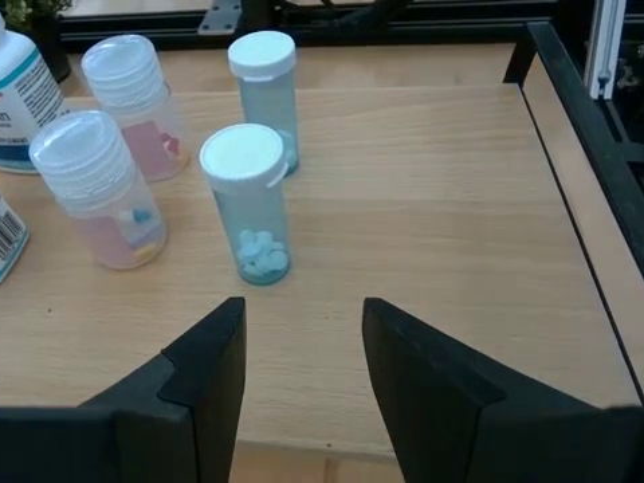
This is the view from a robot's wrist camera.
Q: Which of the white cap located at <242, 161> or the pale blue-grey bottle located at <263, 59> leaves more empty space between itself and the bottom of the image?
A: the pale blue-grey bottle
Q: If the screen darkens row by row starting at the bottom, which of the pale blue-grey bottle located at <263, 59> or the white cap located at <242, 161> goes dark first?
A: the white cap
